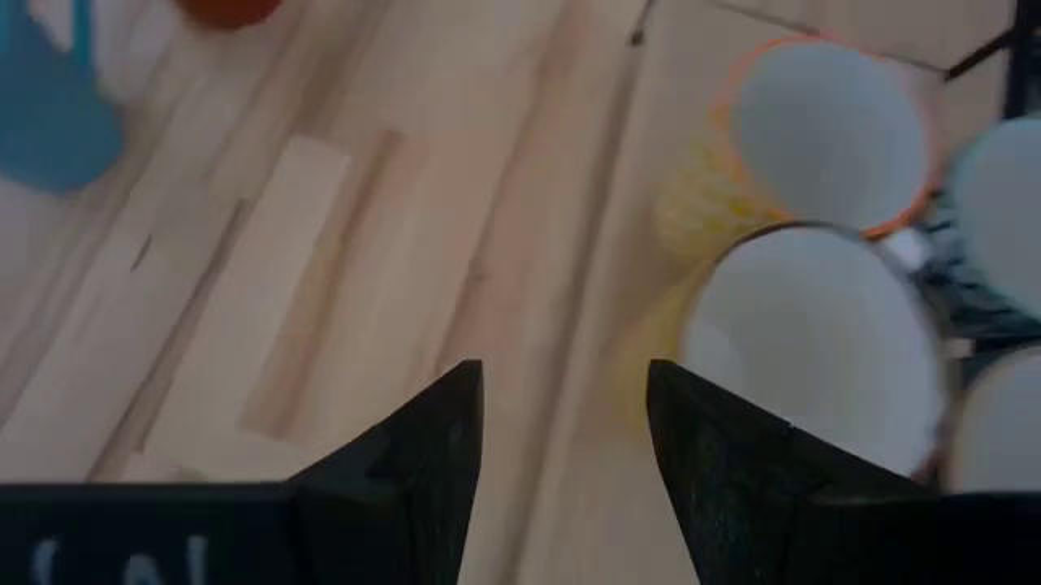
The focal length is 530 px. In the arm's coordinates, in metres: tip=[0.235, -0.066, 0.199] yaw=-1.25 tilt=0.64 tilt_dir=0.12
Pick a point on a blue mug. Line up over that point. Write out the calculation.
Blue mug: at (59, 119)
Where the gripper would land: (492, 426)
Gap right in the picture ≈ -0.231 m
Gap up in the picture ≈ 0.153 m
Picture right, in the arm's axes = (cos(yaw), sin(yaw)) = (cos(-1.25), sin(-1.25)) = (0.315, -0.949)
Picture up, in the arm's axes = (-sin(yaw), cos(yaw)) = (0.949, 0.315)
Move = gap right × picture right + gap up × picture up = -0.231 × (0.315, -0.949) + 0.153 × (0.949, 0.315) = (0.072, 0.267) m
New position = tip + move = (0.235, -0.066) + (0.072, 0.267) = (0.307, 0.201) m
Distance to move = √(0.072² + 0.267²) = 0.277 m
Lined up to begin with (within 0.02 m)? 0.277 ≥ 0.02, so no
